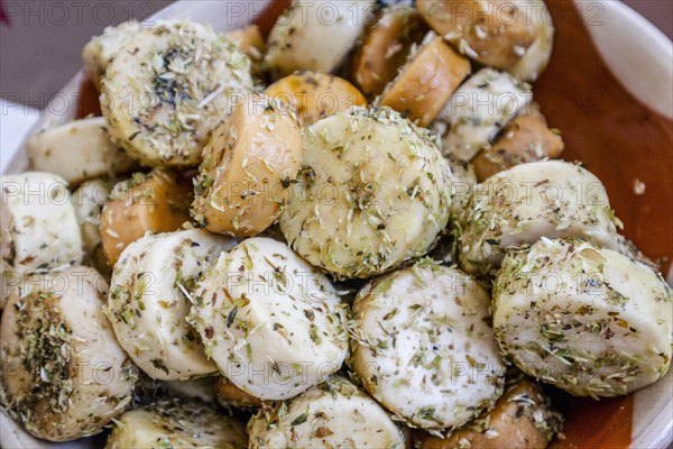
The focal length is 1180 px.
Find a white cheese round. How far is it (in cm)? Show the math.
Position in the image: (583, 317)
Endpoints: (496, 281), (669, 353)
Span in pixels = √((669 - 496)² + (353 - 281)²) = 187 px
Actual span ≈ 4.9 cm
Depth = focal length × actual span / span in pixels = 1180 × 4.9 / 187 = 30.9 cm
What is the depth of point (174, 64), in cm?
34.2
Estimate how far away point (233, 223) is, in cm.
32.0
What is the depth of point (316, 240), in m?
0.33
